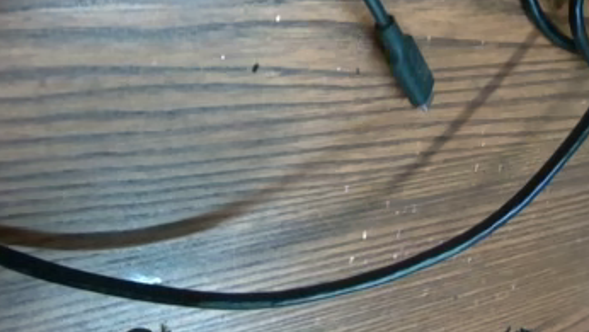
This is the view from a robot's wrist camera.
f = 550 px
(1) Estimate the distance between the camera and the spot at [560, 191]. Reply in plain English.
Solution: Maybe 243 millimetres.
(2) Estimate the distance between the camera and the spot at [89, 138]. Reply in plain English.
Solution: Maybe 153 millimetres.
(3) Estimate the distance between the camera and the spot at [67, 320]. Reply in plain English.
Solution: Maybe 171 millimetres.
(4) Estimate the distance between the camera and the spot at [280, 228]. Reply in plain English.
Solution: Maybe 189 millimetres.
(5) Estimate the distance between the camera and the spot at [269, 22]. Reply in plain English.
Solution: Maybe 160 millimetres.
